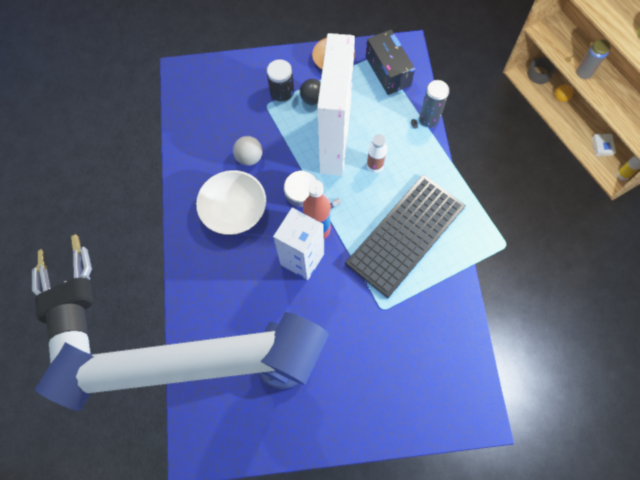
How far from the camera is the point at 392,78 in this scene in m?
1.432

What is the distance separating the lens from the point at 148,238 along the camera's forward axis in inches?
87.13

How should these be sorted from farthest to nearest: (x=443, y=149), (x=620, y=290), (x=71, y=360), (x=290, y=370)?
(x=620, y=290) → (x=443, y=149) → (x=71, y=360) → (x=290, y=370)

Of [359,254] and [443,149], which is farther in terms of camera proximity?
[443,149]

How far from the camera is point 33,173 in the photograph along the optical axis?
2322 mm

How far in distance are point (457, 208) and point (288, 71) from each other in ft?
1.747

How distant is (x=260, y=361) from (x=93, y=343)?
1374 millimetres

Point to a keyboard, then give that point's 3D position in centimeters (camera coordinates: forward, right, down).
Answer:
(405, 236), at (134.2, 20.1, -0.8)

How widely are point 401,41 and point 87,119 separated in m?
1.472

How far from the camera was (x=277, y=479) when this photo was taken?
6.239ft

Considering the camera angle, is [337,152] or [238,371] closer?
[238,371]

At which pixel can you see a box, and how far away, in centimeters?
(299, 243), 115.9 centimeters

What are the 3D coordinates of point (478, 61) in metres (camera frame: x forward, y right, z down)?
(2.476, 0.687, -0.774)

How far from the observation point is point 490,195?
7.388 feet

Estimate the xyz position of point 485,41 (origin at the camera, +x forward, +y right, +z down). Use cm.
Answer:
(251.3, 72.8, -87.4)

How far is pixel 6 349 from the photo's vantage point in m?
2.071

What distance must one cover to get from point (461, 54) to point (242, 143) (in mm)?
1490

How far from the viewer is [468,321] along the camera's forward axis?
1.286 meters

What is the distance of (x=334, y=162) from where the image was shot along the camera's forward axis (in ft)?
4.447
